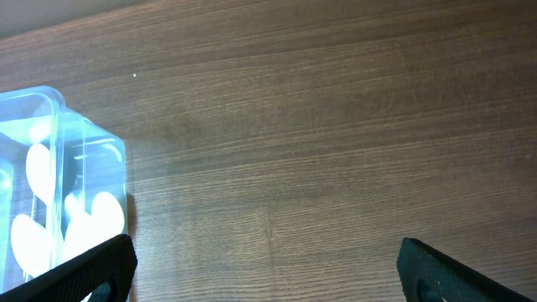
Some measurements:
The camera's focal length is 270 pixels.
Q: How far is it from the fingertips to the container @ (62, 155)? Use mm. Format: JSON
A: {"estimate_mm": 259}
